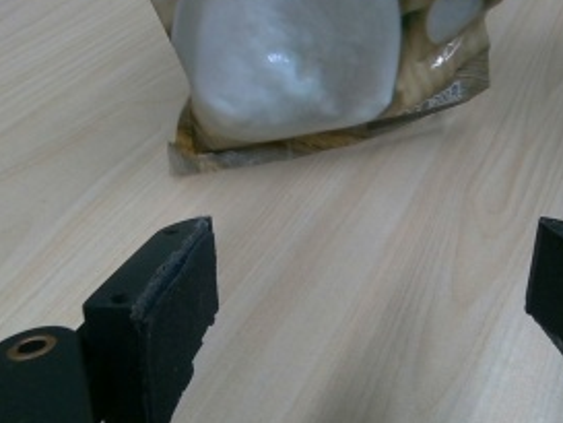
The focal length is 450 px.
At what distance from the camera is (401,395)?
0.486 feet

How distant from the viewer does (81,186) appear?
0.207m

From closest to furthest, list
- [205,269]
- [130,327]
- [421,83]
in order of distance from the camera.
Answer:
[130,327] < [205,269] < [421,83]

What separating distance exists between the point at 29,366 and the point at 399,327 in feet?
0.415

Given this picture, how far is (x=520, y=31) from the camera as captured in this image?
279 millimetres

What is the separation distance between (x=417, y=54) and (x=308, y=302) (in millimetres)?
119

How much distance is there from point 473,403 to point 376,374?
0.112 ft

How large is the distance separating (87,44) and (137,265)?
234 millimetres

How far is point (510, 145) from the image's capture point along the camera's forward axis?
0.712ft

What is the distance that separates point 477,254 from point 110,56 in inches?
8.76

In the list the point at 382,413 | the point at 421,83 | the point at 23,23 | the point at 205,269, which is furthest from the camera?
the point at 23,23

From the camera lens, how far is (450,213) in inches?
7.59

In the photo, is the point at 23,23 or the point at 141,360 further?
the point at 23,23

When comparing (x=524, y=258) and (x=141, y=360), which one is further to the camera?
(x=524, y=258)

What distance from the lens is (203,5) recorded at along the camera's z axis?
16.1 cm

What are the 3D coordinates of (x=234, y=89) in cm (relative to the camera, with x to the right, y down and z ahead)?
(-1.8, -4.7, 17.8)

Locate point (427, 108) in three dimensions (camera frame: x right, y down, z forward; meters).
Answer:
(0.069, -0.049, 0.205)

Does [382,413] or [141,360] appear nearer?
[141,360]

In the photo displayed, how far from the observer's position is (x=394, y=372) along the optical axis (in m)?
0.153

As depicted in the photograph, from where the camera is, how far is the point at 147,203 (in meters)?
0.201

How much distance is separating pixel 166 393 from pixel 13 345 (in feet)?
0.077

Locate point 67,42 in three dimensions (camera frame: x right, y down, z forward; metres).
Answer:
(-0.122, -0.097, 0.273)

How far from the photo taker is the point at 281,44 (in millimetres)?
172
